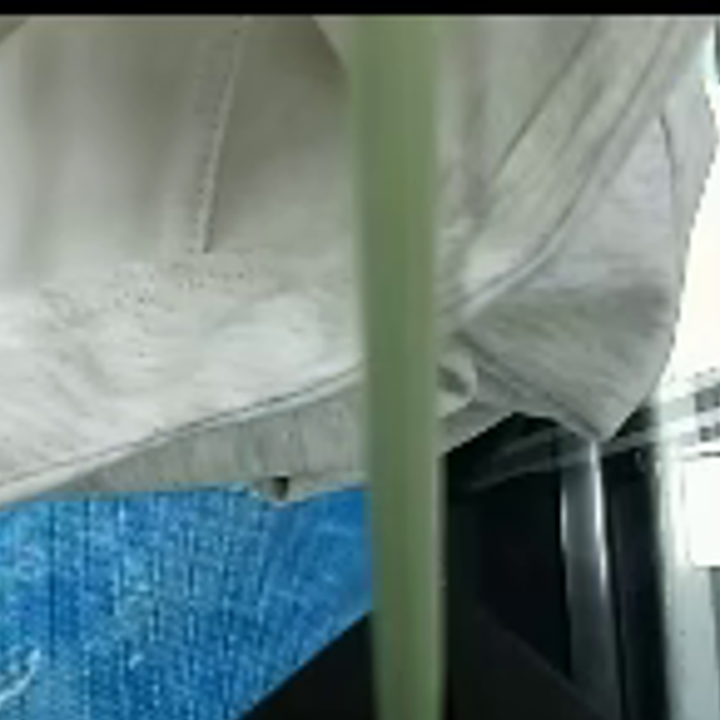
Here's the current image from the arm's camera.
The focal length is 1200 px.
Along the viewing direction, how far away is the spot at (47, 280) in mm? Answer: about 190 mm
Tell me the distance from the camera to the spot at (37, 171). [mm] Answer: about 198 mm
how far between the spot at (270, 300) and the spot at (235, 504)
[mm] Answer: about 92 mm
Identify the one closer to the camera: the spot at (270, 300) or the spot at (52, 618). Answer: the spot at (270, 300)
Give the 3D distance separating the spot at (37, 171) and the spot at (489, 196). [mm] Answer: about 73 mm
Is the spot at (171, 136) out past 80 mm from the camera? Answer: yes
